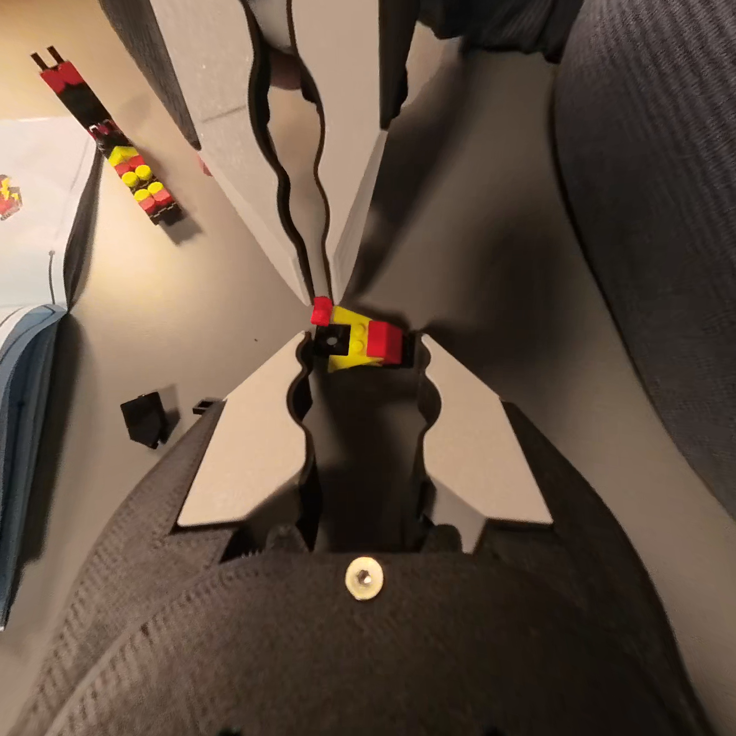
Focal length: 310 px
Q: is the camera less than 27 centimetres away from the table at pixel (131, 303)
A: yes
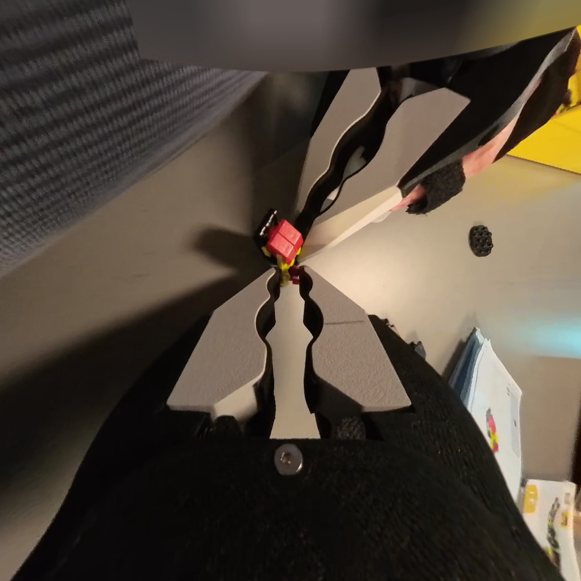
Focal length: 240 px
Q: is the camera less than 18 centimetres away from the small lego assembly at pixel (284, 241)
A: yes
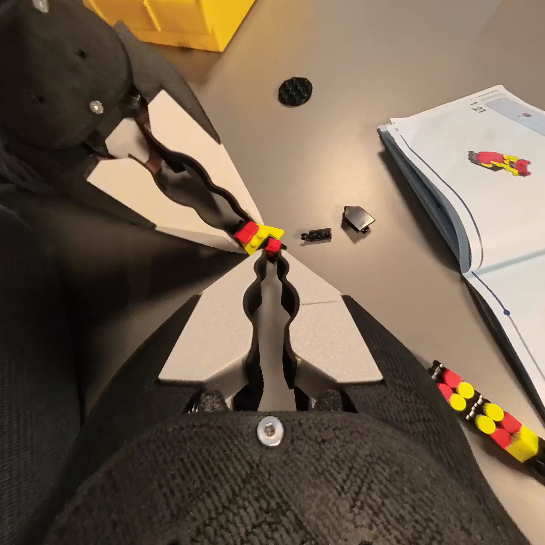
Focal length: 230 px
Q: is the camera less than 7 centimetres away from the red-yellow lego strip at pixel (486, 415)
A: no
